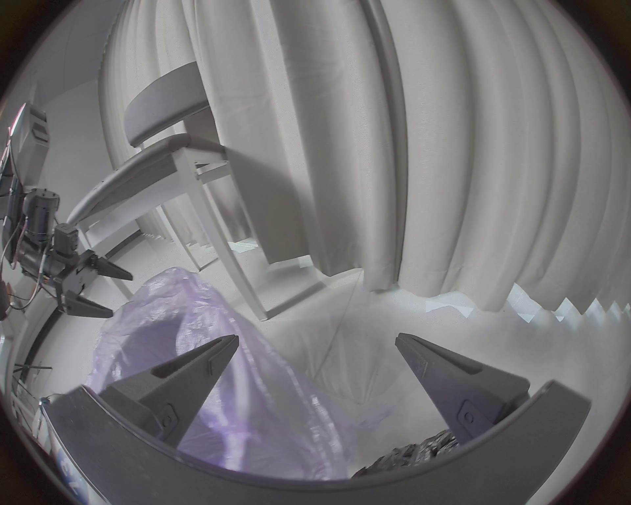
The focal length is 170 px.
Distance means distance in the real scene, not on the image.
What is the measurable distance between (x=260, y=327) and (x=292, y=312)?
3.71 inches

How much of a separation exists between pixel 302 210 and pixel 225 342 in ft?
1.27

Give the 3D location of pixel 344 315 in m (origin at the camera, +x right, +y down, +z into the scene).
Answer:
(0.073, 0.154, 0.403)

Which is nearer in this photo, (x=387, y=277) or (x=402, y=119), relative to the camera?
(x=402, y=119)

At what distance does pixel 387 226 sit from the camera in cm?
29.0

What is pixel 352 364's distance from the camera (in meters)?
0.30

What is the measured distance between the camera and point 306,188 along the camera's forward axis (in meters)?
0.35

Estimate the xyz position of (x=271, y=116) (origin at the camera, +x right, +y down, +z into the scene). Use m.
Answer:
(-0.106, -0.333, 0.340)

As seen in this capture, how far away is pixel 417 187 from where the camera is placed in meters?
0.25

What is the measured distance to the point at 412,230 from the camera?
0.974 feet

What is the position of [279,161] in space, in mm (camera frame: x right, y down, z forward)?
(-92, -240, 410)

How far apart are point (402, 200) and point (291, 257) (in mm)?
408

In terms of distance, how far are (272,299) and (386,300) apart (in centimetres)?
32.4

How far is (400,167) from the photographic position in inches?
9.70

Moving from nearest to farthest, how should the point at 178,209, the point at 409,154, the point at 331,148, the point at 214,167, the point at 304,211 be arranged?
1. the point at 409,154
2. the point at 331,148
3. the point at 304,211
4. the point at 214,167
5. the point at 178,209

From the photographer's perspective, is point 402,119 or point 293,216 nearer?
point 402,119

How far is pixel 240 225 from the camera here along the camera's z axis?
747 millimetres

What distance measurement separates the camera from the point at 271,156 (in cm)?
40.0

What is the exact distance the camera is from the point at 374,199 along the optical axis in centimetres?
26.8

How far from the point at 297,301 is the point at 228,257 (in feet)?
0.78

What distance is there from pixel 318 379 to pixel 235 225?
0.70m

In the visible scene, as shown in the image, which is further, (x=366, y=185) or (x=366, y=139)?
(x=366, y=185)

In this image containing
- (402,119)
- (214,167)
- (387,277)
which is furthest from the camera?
(214,167)
